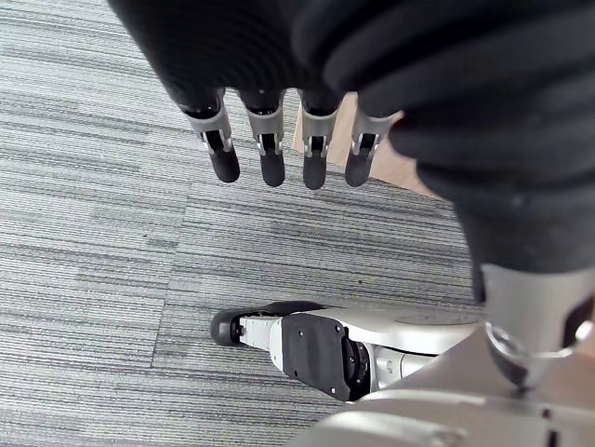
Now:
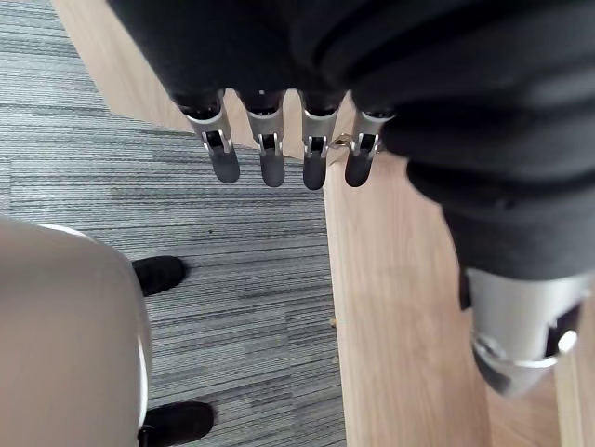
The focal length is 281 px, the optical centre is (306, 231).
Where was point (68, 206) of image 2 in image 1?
[231, 233]
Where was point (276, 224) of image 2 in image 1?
[433, 287]
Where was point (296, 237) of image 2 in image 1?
[456, 306]
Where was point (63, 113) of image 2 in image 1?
[243, 145]
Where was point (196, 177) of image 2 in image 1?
[352, 220]
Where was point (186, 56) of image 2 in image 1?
on the gripper
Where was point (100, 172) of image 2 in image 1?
[264, 204]
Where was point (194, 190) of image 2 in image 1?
[348, 234]
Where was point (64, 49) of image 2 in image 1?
hidden
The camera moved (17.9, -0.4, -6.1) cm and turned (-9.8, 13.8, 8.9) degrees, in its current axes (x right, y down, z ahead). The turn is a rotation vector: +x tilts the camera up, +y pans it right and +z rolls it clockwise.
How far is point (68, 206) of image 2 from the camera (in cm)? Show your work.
In image 1: (231, 233)
Lens distortion: small
Corrected for the turn = (231, 233) rotated by (9.8, -13.8, -8.9) degrees = (148, 201)
Parallax in x = 148 - 68 = 80 px
Pixels from centre = 148 - 306 = -158 px
Depth = (focal length * move right - pixels from centre * move ahead) / parallax = (281 * 17.9 - (-158) * (-6.1)) / 80 = (5029.9 - 963.8) / 80 = 4066.1 / 80 = 50.8 cm
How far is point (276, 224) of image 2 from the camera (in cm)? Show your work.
In image 1: (433, 287)
Lens distortion: small
Corrected for the turn = (433, 287) rotated by (9.8, -13.8, -8.9) degrees = (360, 222)
Parallax in x = 360 - 276 = 84 px
Pixels from centre = 360 - 306 = 54 px
Depth = (focal length * move right - pixels from centre * move ahead) / parallax = (281 * 17.9 - 54 * (-6.1)) / 84 = (5029.9 - (-329.4)) / 84 = 5359.3 / 84 = 63.8 cm
